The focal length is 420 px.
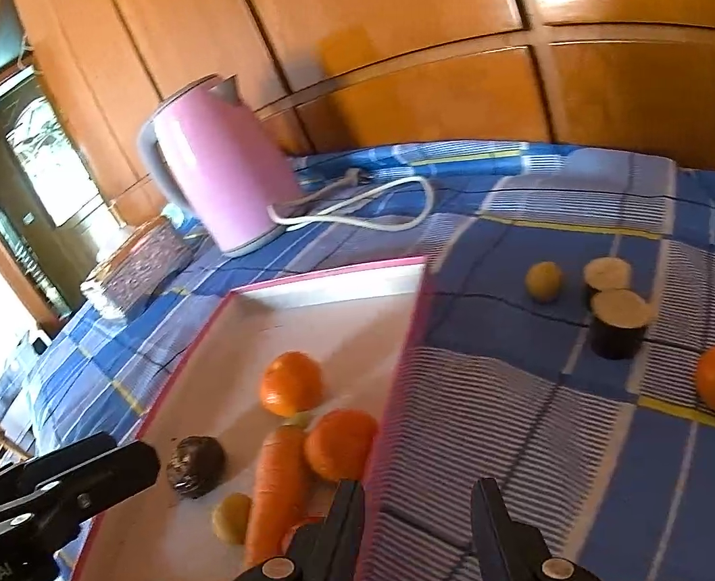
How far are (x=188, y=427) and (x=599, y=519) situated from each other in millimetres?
281

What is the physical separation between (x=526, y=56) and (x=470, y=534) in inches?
17.97

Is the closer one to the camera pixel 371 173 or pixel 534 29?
pixel 534 29

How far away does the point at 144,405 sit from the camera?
0.350m

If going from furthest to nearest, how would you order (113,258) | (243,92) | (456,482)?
1. (243,92)
2. (113,258)
3. (456,482)

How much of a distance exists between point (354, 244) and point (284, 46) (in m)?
0.377

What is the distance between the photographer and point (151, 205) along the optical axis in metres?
1.183

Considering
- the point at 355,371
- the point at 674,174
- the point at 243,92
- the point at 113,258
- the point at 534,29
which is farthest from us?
the point at 243,92

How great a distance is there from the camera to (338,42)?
50.5 cm

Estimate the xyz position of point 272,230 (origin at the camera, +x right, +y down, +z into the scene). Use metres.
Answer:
(-0.113, -0.081, 0.538)

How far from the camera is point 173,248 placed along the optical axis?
648 mm

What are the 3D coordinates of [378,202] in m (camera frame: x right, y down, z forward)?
(0.023, -0.108, 0.499)

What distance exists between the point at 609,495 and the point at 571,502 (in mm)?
19

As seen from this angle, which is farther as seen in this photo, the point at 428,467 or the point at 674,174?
the point at 674,174

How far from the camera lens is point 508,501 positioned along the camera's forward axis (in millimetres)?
157

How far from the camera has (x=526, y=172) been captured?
442 millimetres

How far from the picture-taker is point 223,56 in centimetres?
63.5

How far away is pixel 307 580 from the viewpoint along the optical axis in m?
0.067

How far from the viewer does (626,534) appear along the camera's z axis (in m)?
0.122

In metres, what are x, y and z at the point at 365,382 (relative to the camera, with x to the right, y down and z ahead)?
(0.005, 0.057, 0.253)

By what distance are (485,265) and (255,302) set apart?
20.2 cm

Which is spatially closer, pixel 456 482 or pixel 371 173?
pixel 456 482

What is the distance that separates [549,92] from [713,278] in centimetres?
28.5
